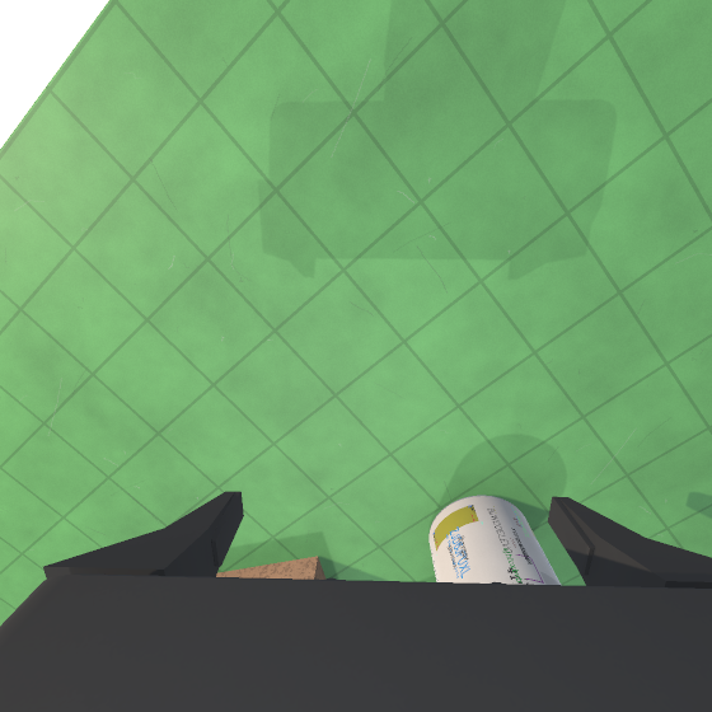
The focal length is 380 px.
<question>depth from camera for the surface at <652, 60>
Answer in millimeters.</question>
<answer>193 mm</answer>
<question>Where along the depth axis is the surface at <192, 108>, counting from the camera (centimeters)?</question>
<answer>20.8 cm</answer>
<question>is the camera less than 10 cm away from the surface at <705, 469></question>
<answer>no</answer>
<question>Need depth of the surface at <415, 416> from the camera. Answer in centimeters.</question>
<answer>26.1 cm</answer>
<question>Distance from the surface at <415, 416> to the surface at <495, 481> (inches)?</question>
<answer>3.1 in</answer>
